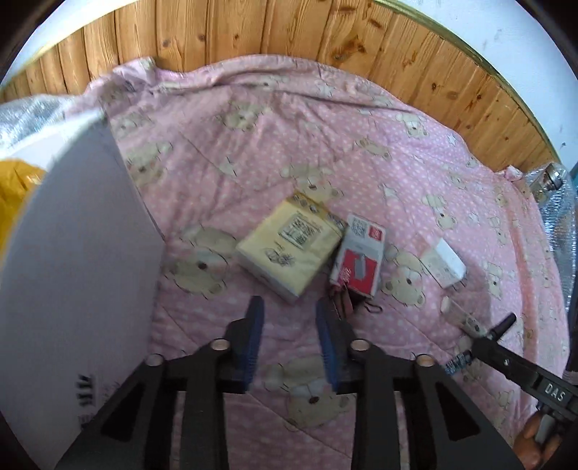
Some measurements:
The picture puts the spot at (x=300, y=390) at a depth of 0.129 m.
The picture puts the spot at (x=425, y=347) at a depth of 0.154 m.
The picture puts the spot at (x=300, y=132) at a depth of 0.247 m.
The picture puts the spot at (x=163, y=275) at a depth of 0.149 m.
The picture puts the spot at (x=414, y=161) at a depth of 0.276 m.
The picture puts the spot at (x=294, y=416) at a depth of 0.118 m.
